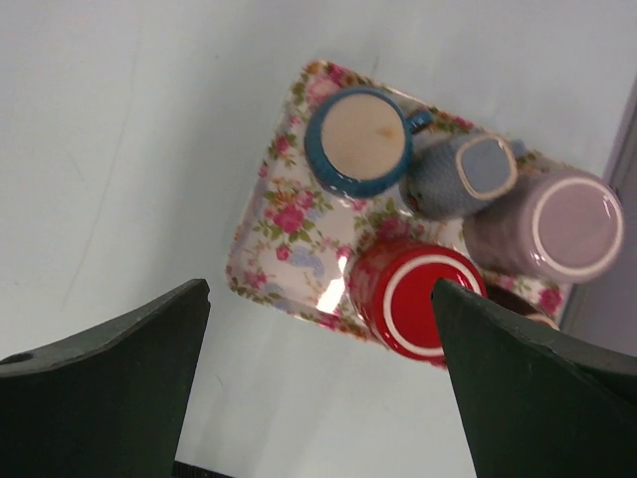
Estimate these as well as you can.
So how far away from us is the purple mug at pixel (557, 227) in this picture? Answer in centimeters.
Approx. 27.6 cm

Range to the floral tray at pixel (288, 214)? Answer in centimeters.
Approx. 34.2 cm

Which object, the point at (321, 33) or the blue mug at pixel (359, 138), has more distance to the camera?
The point at (321, 33)

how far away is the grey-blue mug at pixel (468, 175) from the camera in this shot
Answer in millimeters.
Approx. 264 mm

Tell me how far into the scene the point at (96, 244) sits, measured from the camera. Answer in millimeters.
Approx. 329 mm

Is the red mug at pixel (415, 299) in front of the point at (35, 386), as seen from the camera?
No

